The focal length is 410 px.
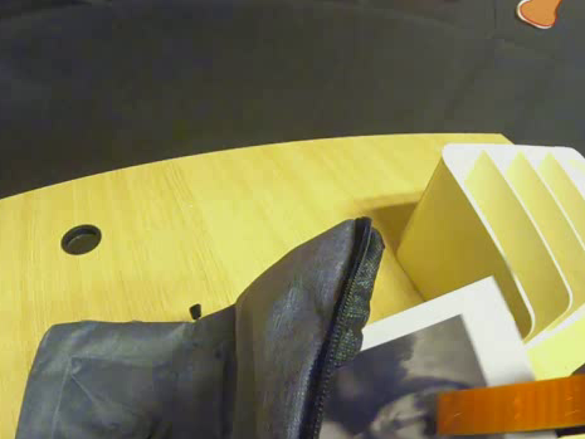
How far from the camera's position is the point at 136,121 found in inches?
21.66

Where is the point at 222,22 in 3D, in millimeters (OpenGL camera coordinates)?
(-84, 301, -467)

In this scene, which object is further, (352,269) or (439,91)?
(439,91)

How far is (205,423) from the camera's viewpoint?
31.0 cm

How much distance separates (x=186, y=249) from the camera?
0.506 meters

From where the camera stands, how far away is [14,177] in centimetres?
50.8

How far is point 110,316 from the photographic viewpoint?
41.1 cm

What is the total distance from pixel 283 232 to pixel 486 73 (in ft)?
1.784

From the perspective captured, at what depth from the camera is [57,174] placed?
55.2cm

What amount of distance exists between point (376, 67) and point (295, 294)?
2.091ft

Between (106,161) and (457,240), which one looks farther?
(106,161)

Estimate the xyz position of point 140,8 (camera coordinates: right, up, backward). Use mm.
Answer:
(-171, 302, -400)

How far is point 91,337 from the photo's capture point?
1.164 ft

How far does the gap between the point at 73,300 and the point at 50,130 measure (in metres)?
0.274

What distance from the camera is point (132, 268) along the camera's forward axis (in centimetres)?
46.9

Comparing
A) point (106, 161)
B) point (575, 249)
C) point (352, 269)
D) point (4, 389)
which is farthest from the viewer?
point (106, 161)

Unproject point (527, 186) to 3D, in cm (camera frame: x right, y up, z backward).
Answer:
(33.5, 7.0, -51.0)

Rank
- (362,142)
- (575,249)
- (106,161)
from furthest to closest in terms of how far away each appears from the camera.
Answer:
1. (362,142)
2. (106,161)
3. (575,249)

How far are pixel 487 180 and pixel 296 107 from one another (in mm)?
344

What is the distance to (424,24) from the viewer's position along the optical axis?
1.965 feet

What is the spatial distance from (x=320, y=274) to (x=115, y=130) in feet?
1.721

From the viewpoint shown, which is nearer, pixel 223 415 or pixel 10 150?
pixel 223 415

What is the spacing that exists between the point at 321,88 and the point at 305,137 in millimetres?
127
